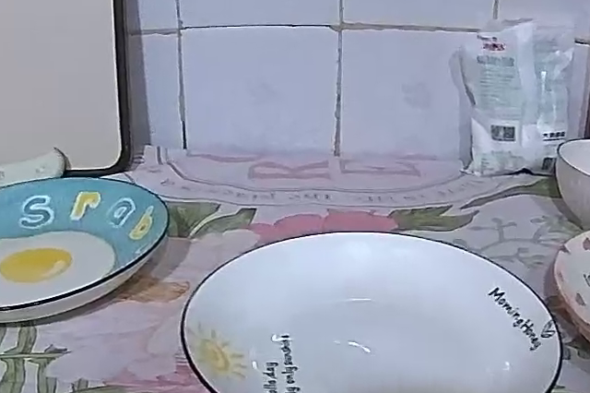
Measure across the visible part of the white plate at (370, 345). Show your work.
True size ≈ 19.9 cm
Edge pixels: (178, 332), (562, 357)
Size in the image = √((562 - 178)² + (357 - 332)²) = 385 px
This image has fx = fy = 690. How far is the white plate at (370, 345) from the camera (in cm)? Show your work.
Distance from the camera = focal length × true size / size in the image = 690 × 19.9 / 385 = 35.7 cm
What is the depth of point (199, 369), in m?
0.33
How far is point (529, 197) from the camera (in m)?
0.56
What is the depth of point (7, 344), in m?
0.41
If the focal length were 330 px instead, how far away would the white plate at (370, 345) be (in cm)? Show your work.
Distance from the camera = focal length × true size / size in the image = 330 × 19.9 / 385 = 17.1 cm
